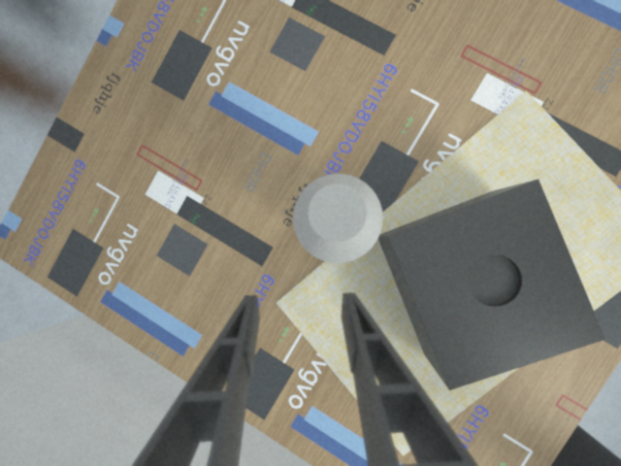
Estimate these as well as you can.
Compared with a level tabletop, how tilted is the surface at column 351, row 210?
about 0°
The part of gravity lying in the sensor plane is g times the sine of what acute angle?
about 5°
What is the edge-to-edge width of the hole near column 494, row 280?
about 5 cm
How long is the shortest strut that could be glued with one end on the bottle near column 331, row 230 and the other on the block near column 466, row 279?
about 2 cm
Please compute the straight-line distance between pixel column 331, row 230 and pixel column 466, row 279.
about 18 cm
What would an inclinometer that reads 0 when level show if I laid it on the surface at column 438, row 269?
about 0°
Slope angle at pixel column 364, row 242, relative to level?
about 65°
